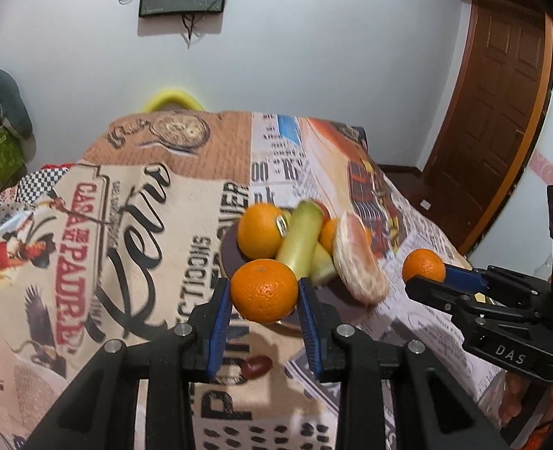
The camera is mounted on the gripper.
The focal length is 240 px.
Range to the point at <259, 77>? 1085 mm
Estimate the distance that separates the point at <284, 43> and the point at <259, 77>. 232 mm
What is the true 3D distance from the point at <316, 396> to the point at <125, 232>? 259 mm
